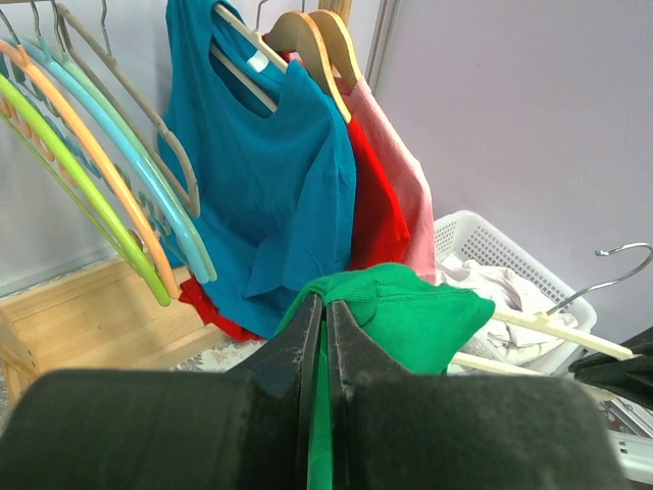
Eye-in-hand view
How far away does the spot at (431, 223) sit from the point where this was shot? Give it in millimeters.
I'd estimate 524 millimeters.
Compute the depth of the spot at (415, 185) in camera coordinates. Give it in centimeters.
Looks like 50.8 centimeters.
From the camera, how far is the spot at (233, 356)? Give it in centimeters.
Somewhere near 71.3 centimeters.
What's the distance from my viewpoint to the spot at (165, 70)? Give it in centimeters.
Depth: 67.1 centimeters.
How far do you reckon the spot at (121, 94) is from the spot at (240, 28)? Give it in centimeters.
roughly 29.1 centimeters
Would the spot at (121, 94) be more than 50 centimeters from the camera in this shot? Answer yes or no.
yes
